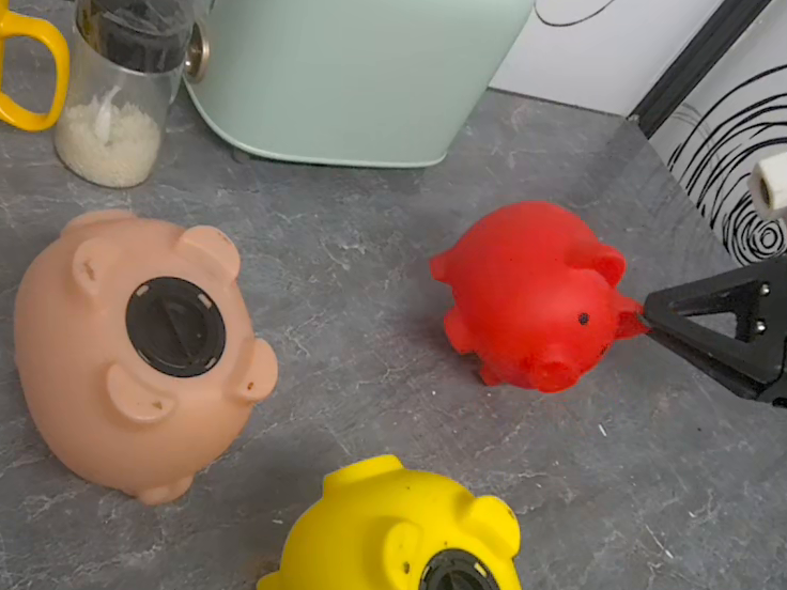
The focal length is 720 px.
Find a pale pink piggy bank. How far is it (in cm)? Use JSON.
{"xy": [144, 365], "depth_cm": 28.7}
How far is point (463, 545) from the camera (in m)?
0.295
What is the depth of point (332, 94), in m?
0.497
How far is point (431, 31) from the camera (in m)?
0.483
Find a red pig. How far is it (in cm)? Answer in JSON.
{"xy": [544, 311], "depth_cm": 43.4}
